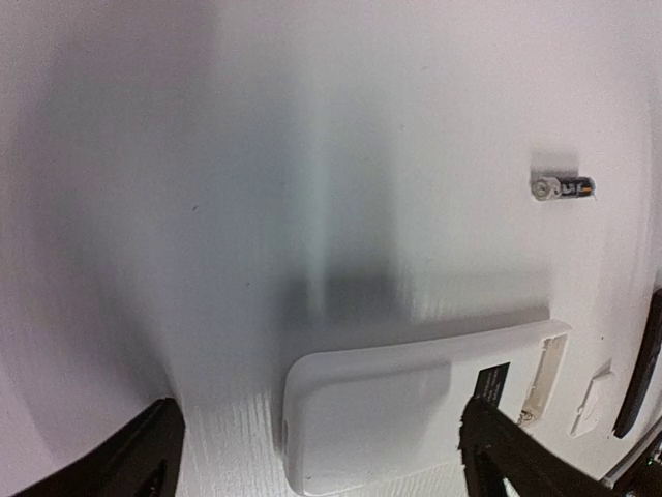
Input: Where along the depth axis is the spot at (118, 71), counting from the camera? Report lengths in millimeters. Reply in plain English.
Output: The picture puts the spot at (118, 71) at a depth of 77 millimeters.
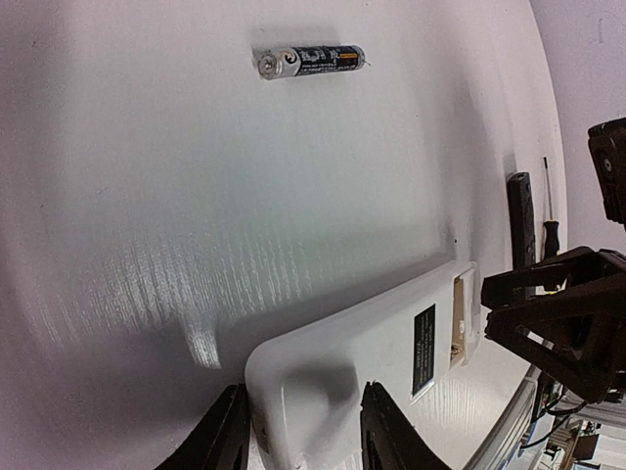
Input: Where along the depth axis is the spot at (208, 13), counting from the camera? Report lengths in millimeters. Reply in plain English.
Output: The picture puts the spot at (208, 13) at a depth of 85 millimeters.
